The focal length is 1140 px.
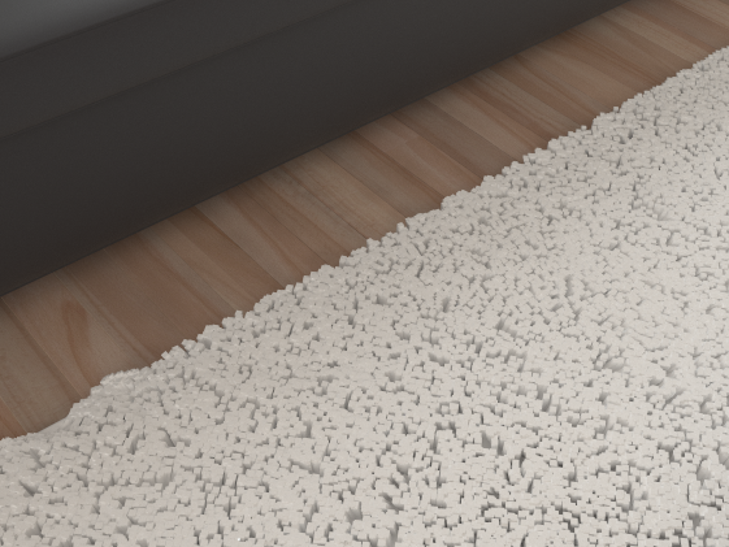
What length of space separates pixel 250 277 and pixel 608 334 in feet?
1.82

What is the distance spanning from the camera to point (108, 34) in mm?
1505

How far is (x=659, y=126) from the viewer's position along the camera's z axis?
205 centimetres

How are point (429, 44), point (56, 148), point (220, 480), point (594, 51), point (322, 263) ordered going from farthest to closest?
point (594, 51), point (429, 44), point (322, 263), point (56, 148), point (220, 480)

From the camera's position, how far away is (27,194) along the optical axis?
1.60 meters

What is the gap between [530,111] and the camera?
7.01ft

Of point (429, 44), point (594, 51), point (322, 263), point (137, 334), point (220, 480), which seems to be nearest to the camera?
point (220, 480)

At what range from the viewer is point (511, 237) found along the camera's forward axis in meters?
1.83

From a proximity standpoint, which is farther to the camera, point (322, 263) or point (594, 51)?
point (594, 51)

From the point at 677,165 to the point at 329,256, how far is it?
0.64m

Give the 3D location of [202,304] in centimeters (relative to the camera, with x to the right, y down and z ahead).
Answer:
(-24, 4, 176)

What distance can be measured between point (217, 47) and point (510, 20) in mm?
679

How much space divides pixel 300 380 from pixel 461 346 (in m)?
0.23

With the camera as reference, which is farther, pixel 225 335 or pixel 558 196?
pixel 558 196

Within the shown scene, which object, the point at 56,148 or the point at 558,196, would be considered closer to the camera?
the point at 56,148

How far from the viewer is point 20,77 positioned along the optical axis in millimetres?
1454

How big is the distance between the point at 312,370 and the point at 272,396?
0.07 meters

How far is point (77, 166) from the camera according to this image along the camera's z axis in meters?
1.63

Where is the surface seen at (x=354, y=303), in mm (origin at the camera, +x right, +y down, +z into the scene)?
(-15, 43, 1722)

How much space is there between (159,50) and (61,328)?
0.44 m

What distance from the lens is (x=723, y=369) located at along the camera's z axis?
1.65 metres

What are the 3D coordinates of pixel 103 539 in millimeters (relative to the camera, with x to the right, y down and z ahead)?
(-310, 313, 1427)

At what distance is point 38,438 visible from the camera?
155cm
